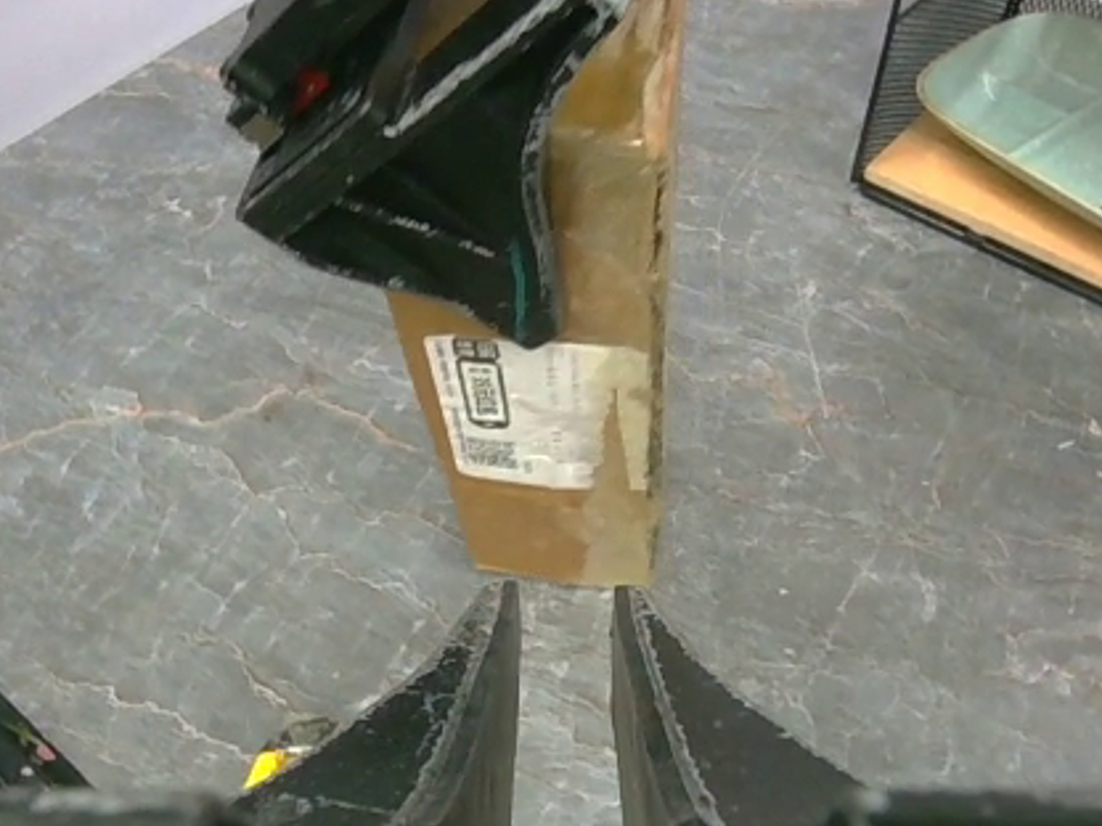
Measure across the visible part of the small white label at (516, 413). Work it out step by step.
Real size ≈ 4.9 cm
Edges: (442, 409), (604, 418)
Size in pixels = √((604 − 442)² + (418 − 409)²) = 162 px
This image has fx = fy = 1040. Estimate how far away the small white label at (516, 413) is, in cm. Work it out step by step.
Depth = focal length × real size / size in pixels = 1040 × 4.9 / 162 = 31.5 cm
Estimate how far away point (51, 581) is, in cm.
42.7
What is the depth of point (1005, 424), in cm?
45.5
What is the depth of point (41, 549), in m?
0.436
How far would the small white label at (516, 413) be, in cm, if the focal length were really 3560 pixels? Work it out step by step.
Depth = focal length × real size / size in pixels = 3560 × 4.9 / 162 = 107.7 cm
